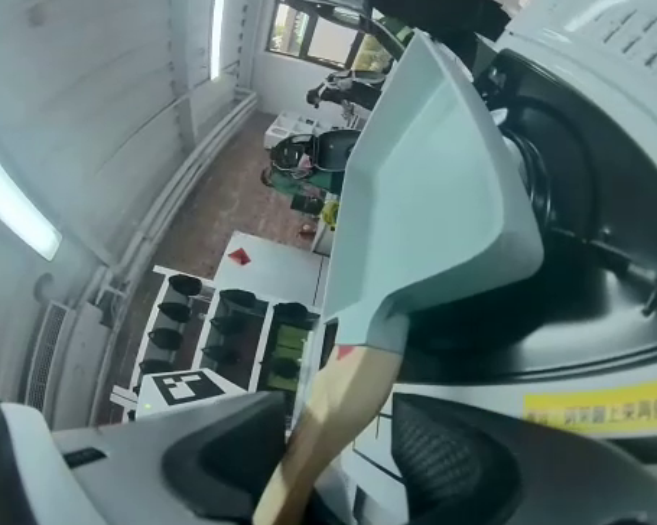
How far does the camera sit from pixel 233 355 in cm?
131.2

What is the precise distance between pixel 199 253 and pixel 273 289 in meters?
1.20

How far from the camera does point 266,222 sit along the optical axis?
267.8 cm

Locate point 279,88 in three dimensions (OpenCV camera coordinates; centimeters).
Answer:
(-85.4, -302.5, 326.8)

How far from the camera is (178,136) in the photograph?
2.38 metres

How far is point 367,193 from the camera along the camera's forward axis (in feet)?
0.75

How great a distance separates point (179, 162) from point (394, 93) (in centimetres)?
347.5

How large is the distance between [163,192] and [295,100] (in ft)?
9.01

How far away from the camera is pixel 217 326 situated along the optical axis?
4.576ft

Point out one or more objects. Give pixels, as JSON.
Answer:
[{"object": "handle", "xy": [328, 420]}]

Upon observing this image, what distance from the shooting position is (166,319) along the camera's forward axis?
145.1 cm

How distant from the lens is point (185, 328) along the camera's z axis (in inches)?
70.38

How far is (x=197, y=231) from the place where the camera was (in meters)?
2.36

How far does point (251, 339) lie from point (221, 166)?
254.0cm

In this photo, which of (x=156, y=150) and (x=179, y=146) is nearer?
(x=156, y=150)

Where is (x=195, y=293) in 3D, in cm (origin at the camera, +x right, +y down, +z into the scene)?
(-98.6, 21.2, 146.8)

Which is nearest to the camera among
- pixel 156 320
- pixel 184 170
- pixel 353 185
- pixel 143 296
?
pixel 353 185

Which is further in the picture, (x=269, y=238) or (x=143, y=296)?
(x=269, y=238)
